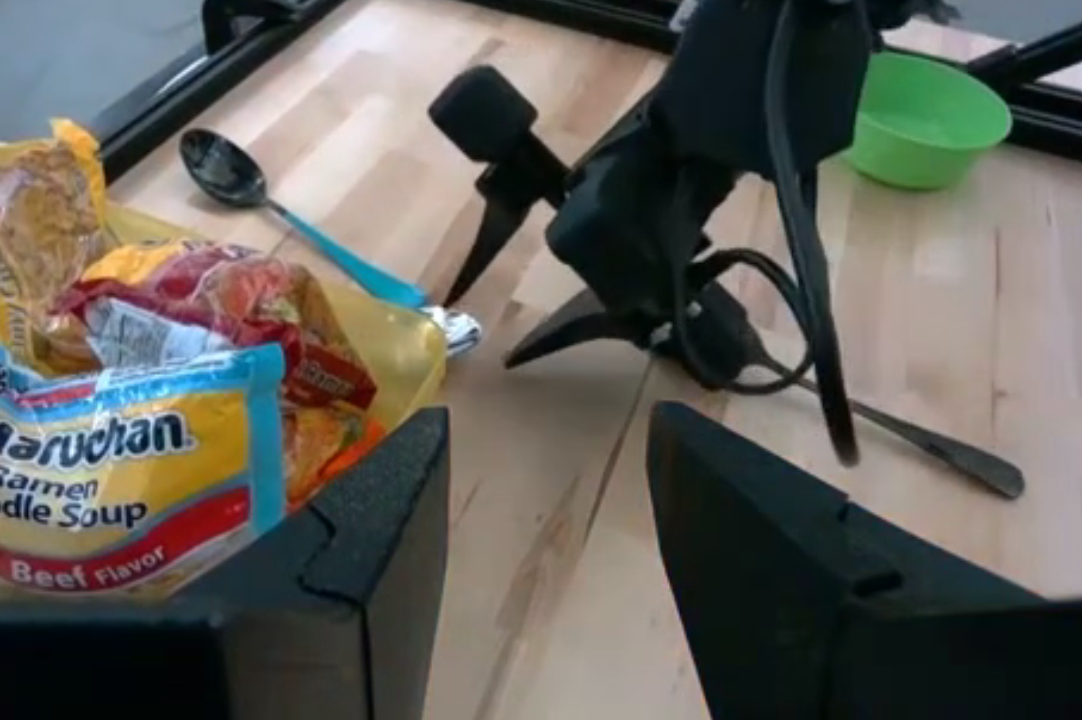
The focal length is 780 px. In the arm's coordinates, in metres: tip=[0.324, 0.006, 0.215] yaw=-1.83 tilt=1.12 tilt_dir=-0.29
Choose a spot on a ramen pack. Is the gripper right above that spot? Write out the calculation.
Ramen pack: pixel (91, 489)
Where the gripper would land: below the picture
Offset right in the picture ≈ -0.125 m
Offset up in the picture ≈ 0.063 m
Picture right, in the arm's axes = (cos(yaw), sin(yaw)) = (cos(-1.83), sin(-1.83)) = (-0.256, -0.967)
Picture up, in the arm's axes = (-sin(yaw), cos(yaw)) = (0.967, -0.256)
Move = offset right × picture right + offset up × picture up = -0.125 × (-0.256, -0.967) + 0.063 × (0.967, -0.256) = (0.093, 0.105) m
Goal = tip + move = (0.324, 0.006) + (0.093, 0.105) = (0.417, 0.111) m
Length of the move = √(0.093² + 0.105²) = 0.140 m
Lined up (within 0.02 m)? 0.140 ≥ 0.02, so no
